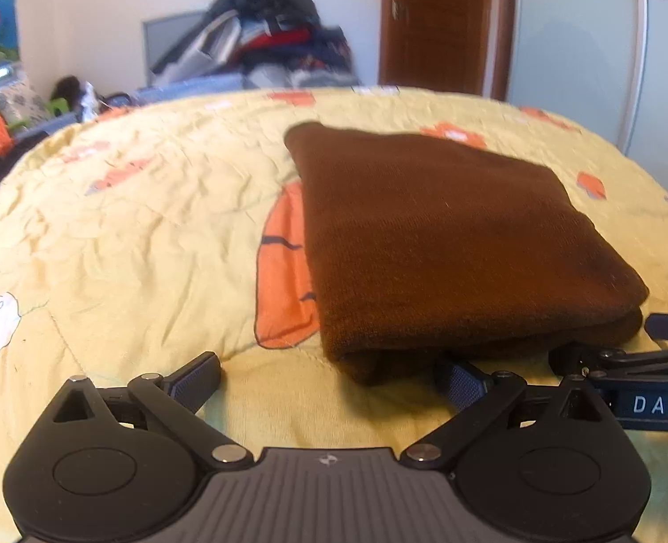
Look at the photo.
Prompt: How much distance separates the camera from the brown knitted garment located at (442, 248) (millimeters)? Digits only.
Response: 146

Prompt: How far away from the viewer does the yellow bed cover located at (132, 248) sit (millimeters)? Digits only.
Response: 201

Prompt: distance from camera to the surface at (545, 96) (millimeters)? Digits only.
Response: 989

